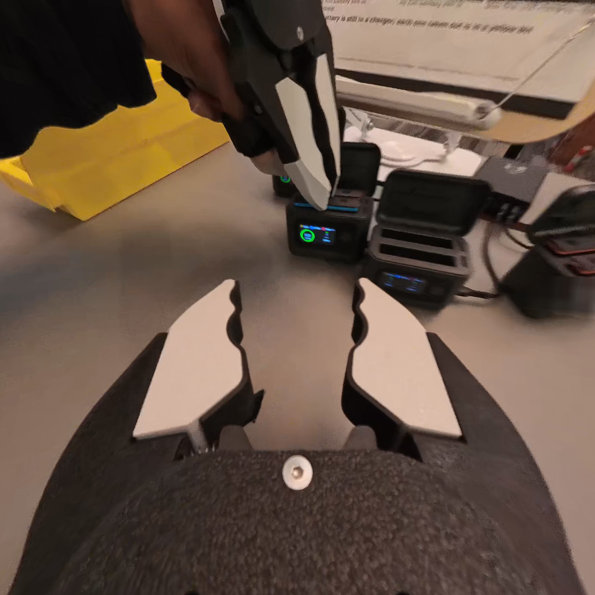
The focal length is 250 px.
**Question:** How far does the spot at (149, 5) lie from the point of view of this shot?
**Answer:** Roughly 131 millimetres from the viewpoint.

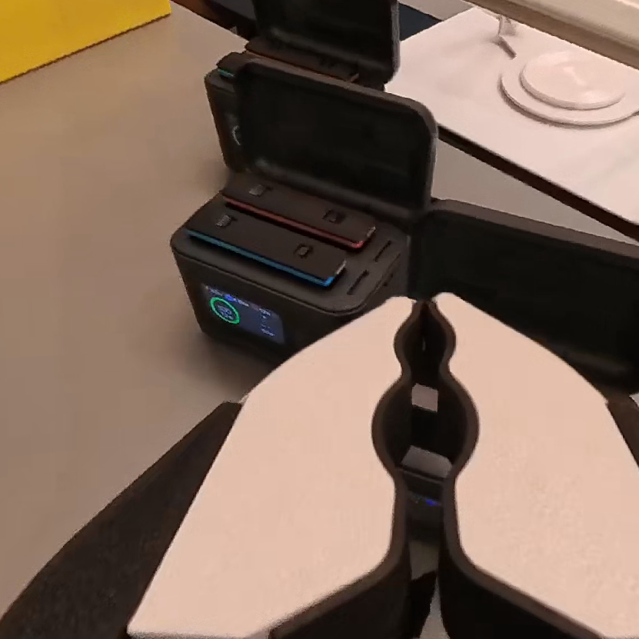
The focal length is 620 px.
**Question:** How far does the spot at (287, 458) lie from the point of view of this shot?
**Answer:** Roughly 87 millimetres from the viewpoint.

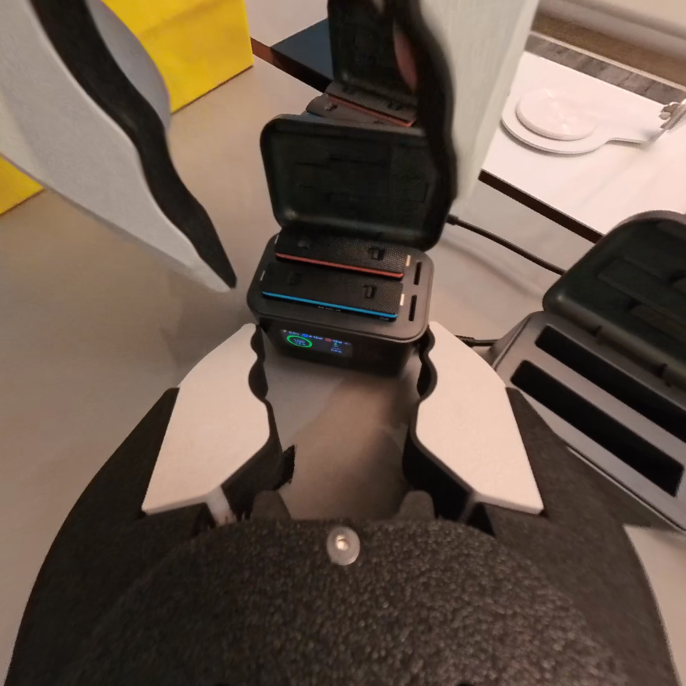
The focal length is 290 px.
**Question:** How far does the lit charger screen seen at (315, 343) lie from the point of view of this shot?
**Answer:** Roughly 129 millimetres from the viewpoint.

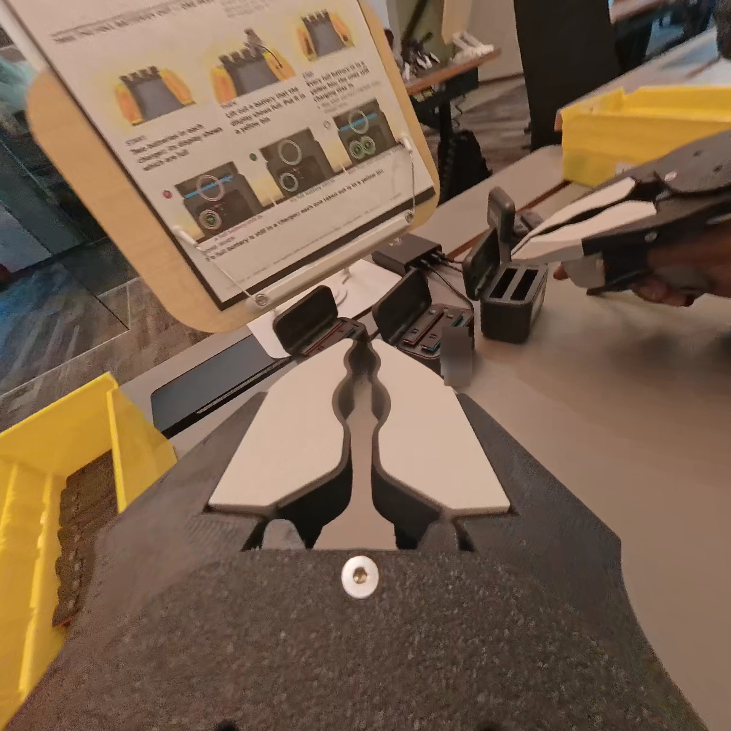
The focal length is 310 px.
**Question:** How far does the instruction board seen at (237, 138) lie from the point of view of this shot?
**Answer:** Roughly 288 millimetres from the viewpoint.

